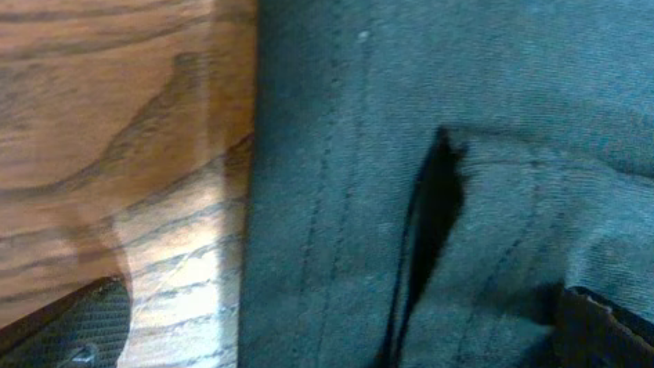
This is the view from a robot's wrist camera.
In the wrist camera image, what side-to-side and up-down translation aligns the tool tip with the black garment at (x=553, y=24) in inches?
1.9 to the right; 2.0 up
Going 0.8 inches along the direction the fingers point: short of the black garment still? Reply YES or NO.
YES
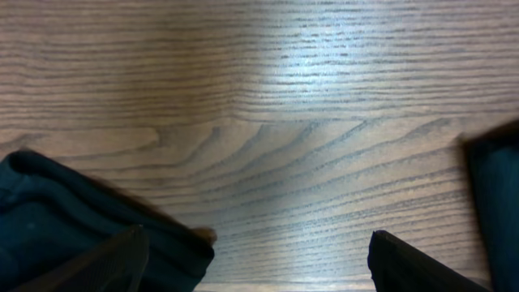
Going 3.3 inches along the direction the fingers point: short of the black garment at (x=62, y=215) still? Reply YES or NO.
NO
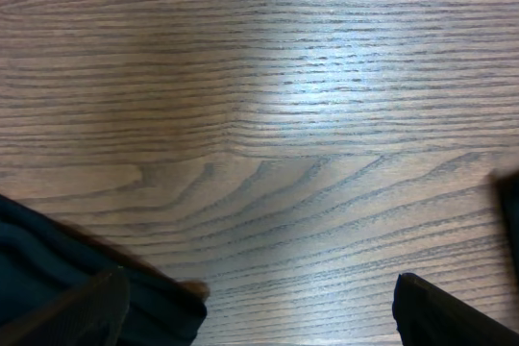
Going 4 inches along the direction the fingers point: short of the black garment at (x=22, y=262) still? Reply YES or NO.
NO
